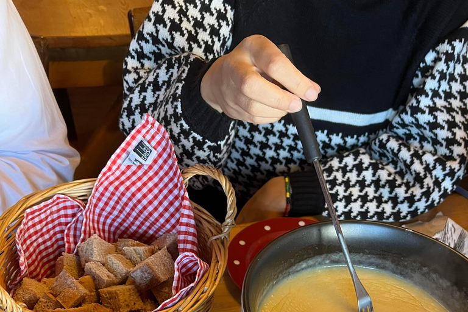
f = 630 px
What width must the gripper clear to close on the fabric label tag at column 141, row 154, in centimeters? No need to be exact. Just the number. 3
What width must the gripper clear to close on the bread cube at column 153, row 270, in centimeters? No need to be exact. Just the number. 3
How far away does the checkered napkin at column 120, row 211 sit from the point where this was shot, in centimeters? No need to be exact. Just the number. 78
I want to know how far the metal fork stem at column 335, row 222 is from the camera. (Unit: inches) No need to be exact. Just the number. 24
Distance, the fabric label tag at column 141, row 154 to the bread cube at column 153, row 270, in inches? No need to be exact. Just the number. 6
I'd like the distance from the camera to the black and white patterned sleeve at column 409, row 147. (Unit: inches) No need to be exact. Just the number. 37
